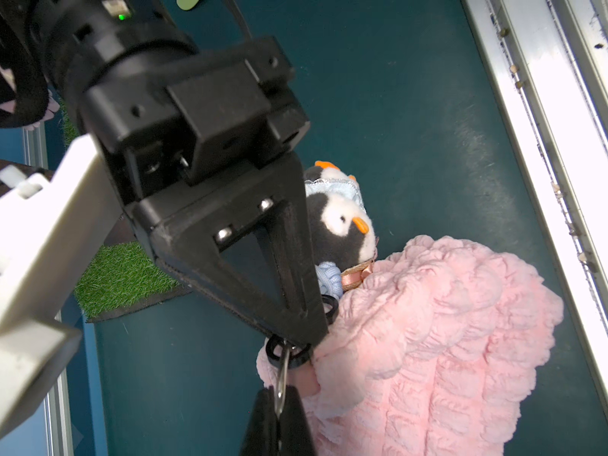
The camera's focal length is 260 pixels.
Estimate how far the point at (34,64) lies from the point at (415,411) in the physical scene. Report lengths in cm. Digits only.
21.5
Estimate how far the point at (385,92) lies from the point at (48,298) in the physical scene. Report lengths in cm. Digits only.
28.2
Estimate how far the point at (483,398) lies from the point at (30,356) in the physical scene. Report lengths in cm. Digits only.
17.8
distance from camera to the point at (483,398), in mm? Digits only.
129
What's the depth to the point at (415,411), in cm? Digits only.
12.7
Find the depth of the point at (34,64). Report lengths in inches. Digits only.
3.6
